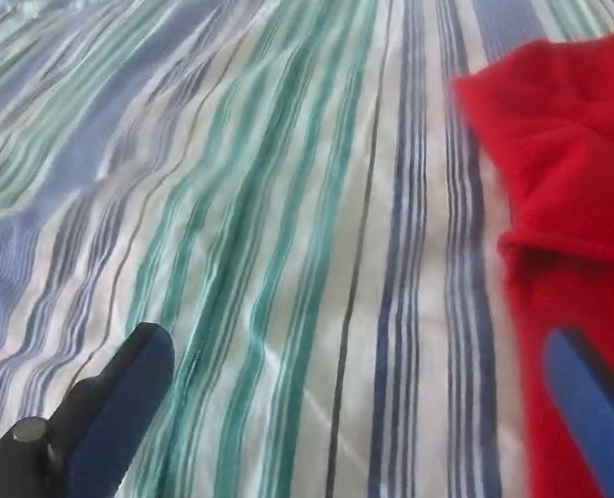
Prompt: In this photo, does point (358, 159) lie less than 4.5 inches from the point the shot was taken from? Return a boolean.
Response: false

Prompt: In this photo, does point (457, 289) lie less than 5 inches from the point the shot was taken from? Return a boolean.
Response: false

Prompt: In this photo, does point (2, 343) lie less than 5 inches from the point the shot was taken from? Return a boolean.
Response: false

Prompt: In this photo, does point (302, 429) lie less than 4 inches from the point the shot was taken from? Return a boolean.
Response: false

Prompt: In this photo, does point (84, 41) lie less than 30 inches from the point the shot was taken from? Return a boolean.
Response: true

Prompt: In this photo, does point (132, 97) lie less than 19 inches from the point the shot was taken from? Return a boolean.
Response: true

